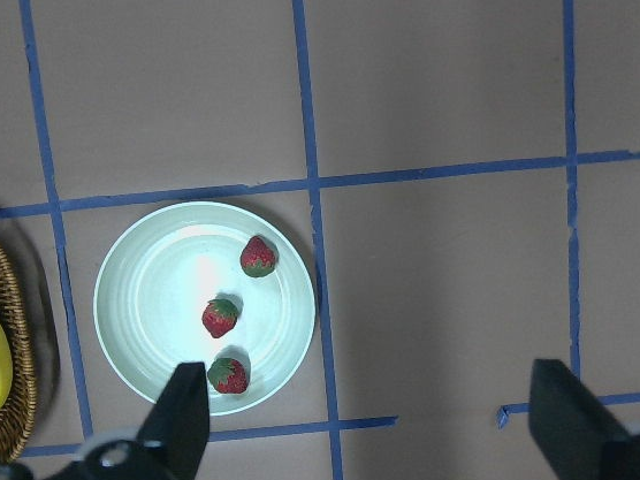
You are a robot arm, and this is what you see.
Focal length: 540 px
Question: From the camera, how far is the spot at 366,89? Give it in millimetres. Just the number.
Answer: 485

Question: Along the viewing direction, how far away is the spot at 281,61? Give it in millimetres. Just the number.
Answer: 482

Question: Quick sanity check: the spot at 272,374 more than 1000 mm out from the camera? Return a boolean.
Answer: false

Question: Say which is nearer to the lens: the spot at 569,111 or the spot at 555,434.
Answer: spot at 555,434

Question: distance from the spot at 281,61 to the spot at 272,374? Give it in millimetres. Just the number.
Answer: 286

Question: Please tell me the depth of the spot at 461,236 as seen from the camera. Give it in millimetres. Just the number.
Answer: 501

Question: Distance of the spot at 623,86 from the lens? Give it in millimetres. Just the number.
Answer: 486

